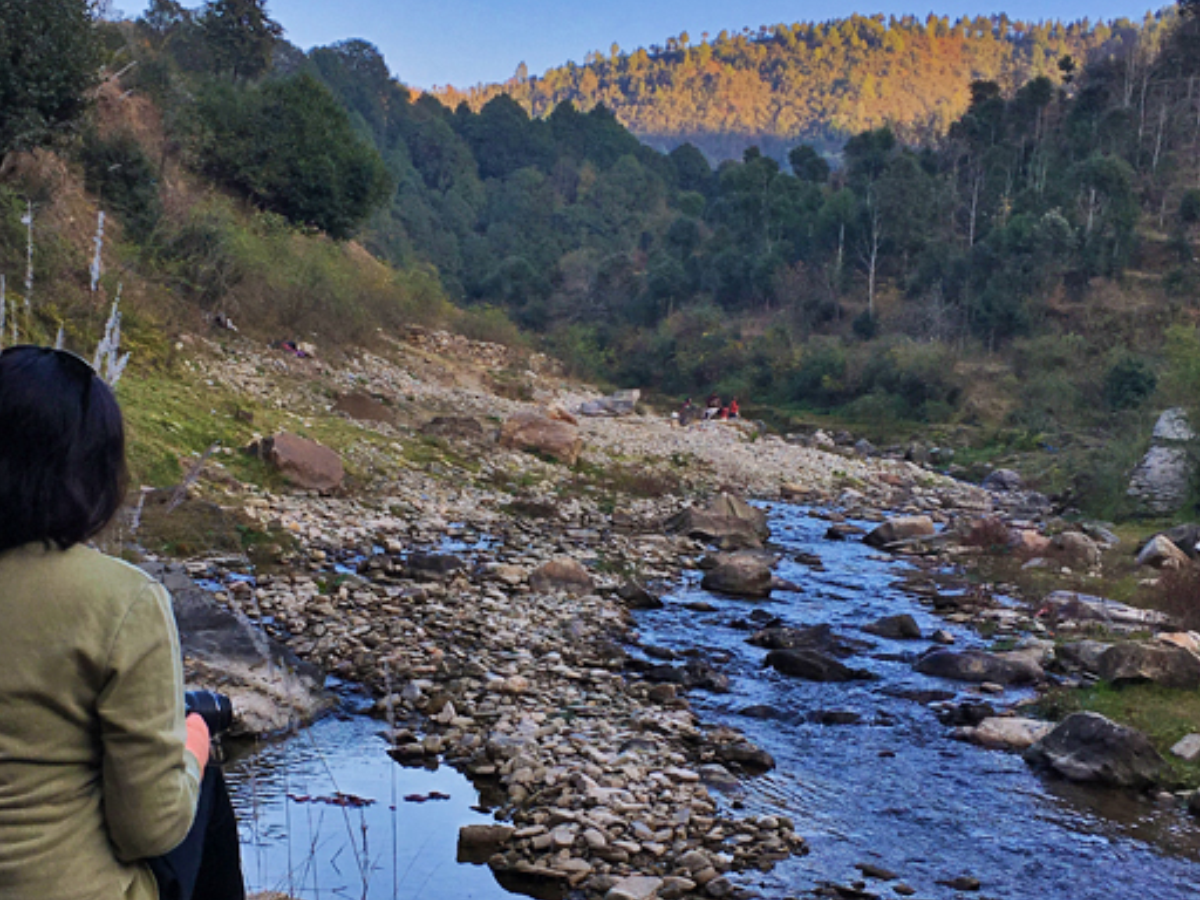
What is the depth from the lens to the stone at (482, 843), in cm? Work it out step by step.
Opposite edges: (457, 839), (511, 839)
True size parallel to the image plane ≈ 23.5 cm
Size in pixels = 511 − 457 = 54 px
Focal length ≈ 1130 px
Distance from the camera = focal length × true size / size in pixels = 1130 × 23.5 / 54 = 491.8 cm
